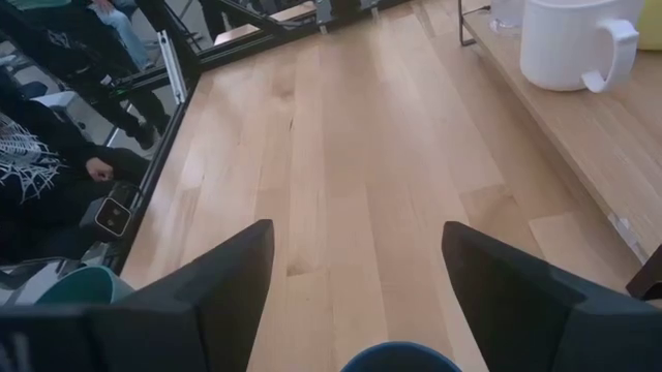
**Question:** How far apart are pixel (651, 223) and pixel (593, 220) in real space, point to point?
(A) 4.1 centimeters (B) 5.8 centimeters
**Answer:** B

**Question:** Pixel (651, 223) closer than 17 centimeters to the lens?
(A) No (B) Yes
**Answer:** A

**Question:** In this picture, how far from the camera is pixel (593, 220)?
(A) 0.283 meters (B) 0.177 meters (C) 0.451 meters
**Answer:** A

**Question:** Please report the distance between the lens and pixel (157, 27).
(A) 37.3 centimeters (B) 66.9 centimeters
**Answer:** B

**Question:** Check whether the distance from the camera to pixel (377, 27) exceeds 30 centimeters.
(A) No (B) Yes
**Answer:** B

